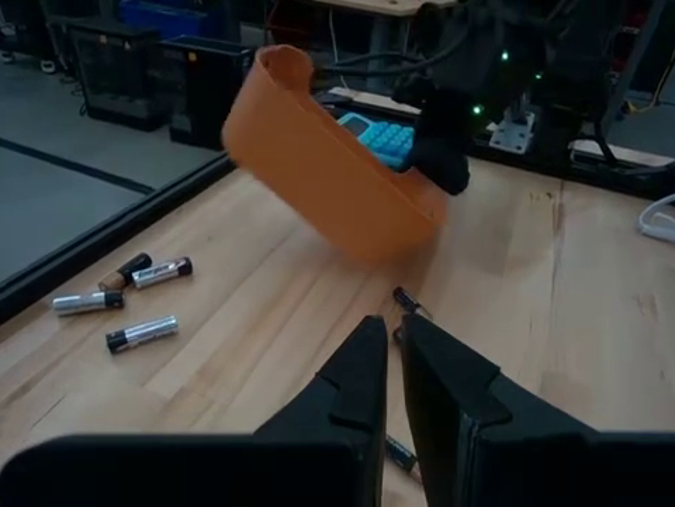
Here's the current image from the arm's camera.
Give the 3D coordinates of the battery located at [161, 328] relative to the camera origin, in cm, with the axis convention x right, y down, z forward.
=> -13.8, 5.3, 33.9
